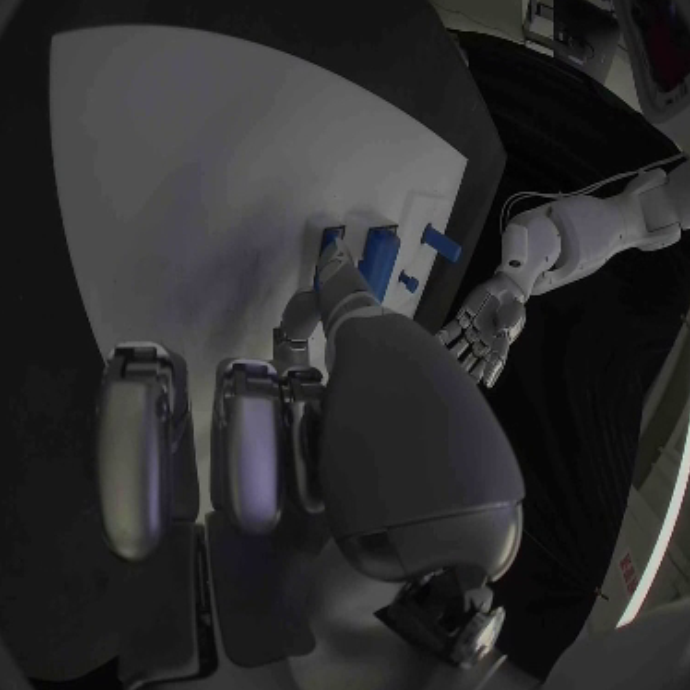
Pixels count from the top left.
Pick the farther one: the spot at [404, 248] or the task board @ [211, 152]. spot at [404, 248]
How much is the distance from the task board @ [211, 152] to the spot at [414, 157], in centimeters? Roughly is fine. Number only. 20
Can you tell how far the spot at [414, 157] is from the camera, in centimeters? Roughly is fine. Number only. 21
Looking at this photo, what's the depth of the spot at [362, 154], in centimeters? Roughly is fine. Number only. 16
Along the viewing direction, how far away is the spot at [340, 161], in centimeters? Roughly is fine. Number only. 15
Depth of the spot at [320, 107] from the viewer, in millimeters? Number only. 118
